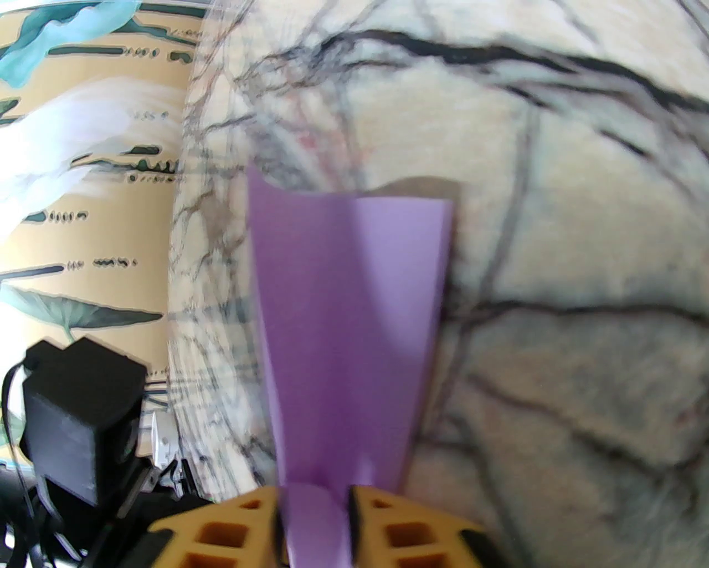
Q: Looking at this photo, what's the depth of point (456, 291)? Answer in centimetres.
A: 7.8 centimetres
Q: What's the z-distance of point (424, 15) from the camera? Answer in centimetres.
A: 7.8 centimetres
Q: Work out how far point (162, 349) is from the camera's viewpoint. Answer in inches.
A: 26.1 inches
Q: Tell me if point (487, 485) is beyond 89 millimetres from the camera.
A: no
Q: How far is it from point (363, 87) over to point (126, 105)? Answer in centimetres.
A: 54.2 centimetres
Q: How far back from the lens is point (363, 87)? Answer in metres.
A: 0.105 metres
